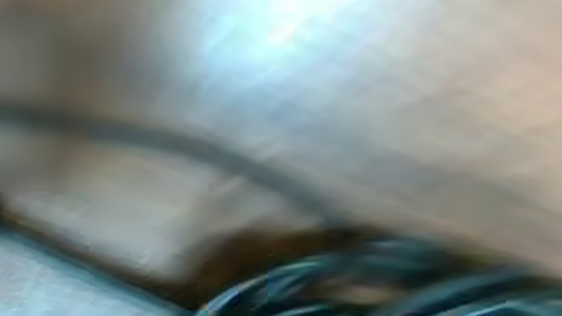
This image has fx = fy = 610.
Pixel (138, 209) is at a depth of 13.7 cm.
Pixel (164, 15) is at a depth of 13.0 cm.
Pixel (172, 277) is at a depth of 14.2 cm.
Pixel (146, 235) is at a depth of 13.8 cm.
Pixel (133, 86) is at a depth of 13.1 cm.
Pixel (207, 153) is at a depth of 13.8 cm.
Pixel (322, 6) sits 13.9 cm from the camera.
